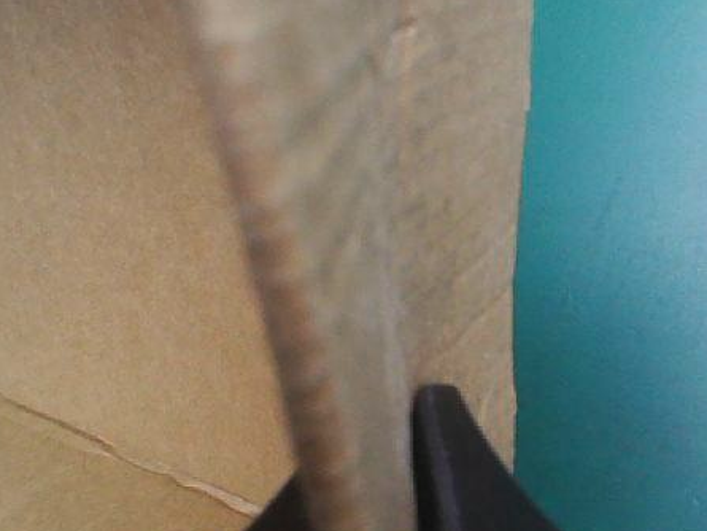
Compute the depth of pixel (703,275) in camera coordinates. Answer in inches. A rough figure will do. 12in, roughly.
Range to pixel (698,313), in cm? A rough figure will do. Pixel (698,313) sits about 31cm away.
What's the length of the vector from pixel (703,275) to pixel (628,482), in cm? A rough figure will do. Just about 9cm.
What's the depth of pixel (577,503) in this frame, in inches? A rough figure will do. Roughly 12in.
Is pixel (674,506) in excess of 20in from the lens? No.
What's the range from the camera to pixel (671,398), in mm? Somewhere near 303mm.
